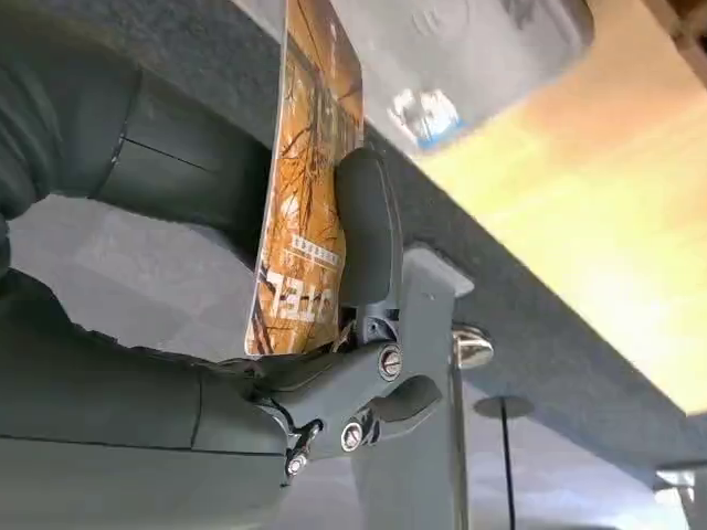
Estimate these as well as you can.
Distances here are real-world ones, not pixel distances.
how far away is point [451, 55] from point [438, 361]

approx. 128.2 cm

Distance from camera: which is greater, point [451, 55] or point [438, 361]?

point [438, 361]

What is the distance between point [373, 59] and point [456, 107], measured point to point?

approx. 3.8 cm

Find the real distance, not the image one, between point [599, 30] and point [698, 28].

approx. 9.9 cm

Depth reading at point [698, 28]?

approx. 10.4 cm

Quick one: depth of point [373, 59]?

approx. 18.2 cm

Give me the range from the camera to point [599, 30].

approx. 19.1 cm

